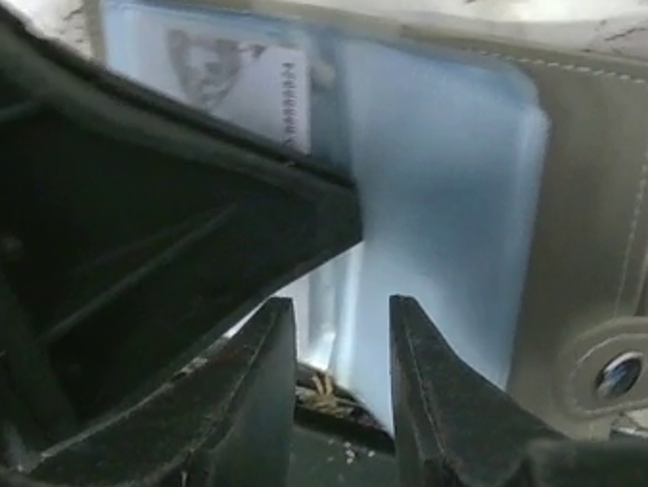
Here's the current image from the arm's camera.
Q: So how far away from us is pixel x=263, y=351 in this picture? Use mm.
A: 112
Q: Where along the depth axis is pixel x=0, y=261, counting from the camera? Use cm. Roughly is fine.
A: 13
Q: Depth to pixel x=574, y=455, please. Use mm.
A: 33
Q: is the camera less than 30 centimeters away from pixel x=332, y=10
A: yes
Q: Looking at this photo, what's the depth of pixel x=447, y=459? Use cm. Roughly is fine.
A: 7
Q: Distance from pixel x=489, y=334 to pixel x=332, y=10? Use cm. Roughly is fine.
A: 8
